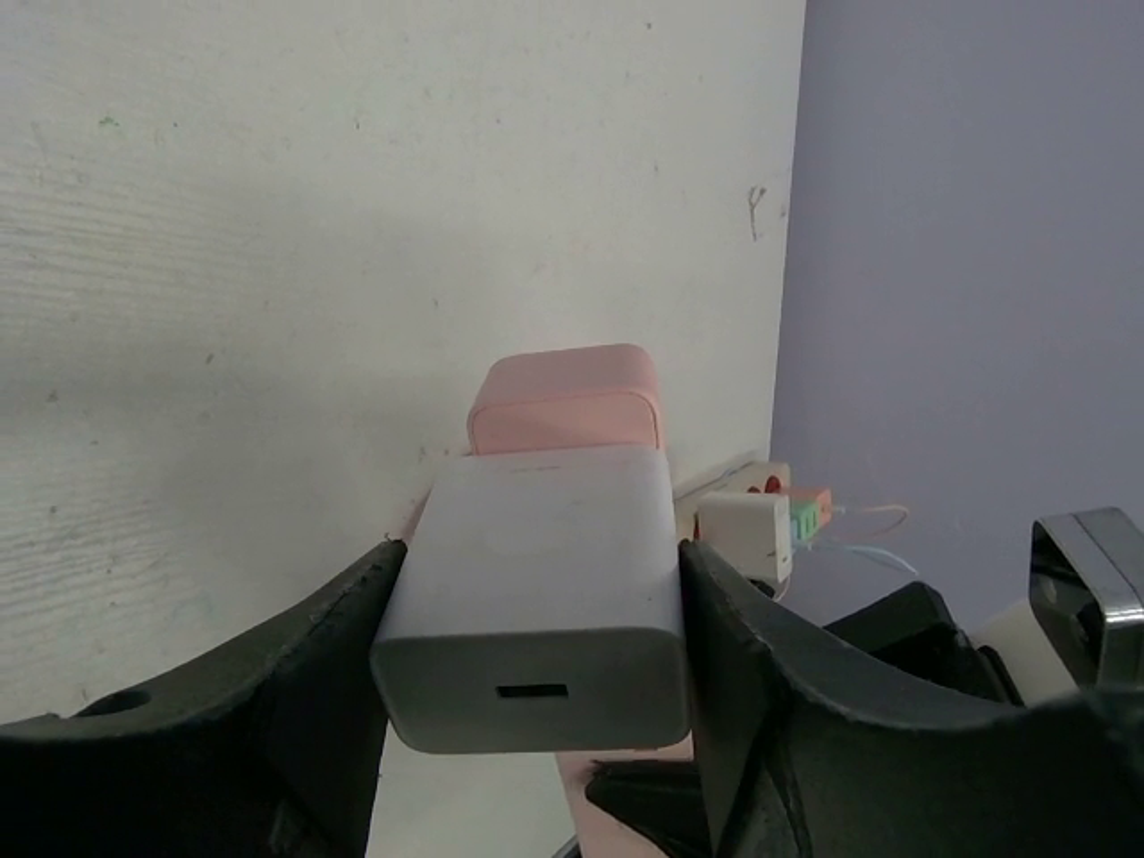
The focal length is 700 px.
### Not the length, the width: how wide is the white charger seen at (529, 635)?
4.9cm

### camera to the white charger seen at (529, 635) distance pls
10.9cm

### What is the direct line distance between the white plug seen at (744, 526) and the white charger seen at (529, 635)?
37.3cm

